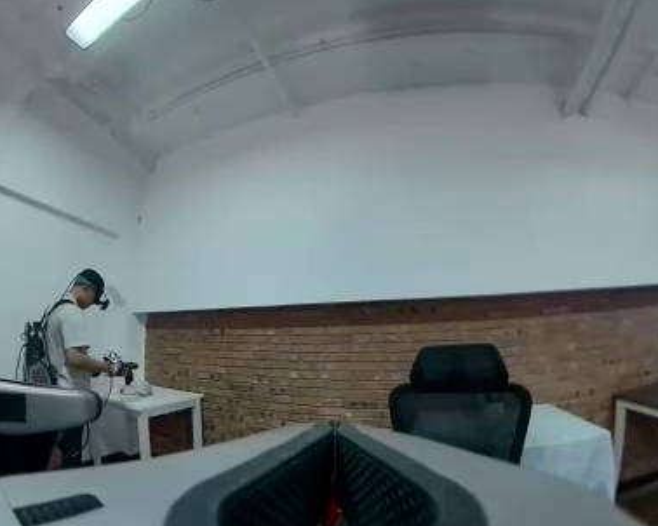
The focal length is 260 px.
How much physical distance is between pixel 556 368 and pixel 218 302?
7.346 ft

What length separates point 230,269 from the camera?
1822 mm

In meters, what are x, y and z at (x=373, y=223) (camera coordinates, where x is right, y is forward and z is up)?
(0.271, 1.609, 0.243)

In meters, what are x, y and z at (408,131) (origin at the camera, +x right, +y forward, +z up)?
(0.543, 1.733, 0.926)

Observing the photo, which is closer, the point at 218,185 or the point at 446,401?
the point at 446,401

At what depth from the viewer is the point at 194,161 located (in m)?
2.302

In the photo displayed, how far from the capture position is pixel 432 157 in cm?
162.5

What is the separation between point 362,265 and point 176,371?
1757mm

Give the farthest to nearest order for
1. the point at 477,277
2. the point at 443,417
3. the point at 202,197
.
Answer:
the point at 202,197, the point at 477,277, the point at 443,417

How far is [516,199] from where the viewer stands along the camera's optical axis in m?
1.401

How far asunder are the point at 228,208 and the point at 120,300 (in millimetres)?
1344

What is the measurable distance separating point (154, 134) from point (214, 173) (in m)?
0.896

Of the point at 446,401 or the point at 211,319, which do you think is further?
the point at 211,319

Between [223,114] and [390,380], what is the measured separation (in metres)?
2.478

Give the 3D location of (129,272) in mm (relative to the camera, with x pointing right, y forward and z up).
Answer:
(-1884, 2158, -45)

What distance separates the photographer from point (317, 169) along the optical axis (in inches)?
72.28

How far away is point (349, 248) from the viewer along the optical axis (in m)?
1.609

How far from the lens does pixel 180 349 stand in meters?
1.950

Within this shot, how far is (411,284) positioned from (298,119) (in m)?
1.593

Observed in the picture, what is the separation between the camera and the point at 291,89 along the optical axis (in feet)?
6.281

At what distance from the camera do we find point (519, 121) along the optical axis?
1531 millimetres

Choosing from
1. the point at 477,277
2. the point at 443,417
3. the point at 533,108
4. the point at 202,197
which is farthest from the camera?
the point at 202,197
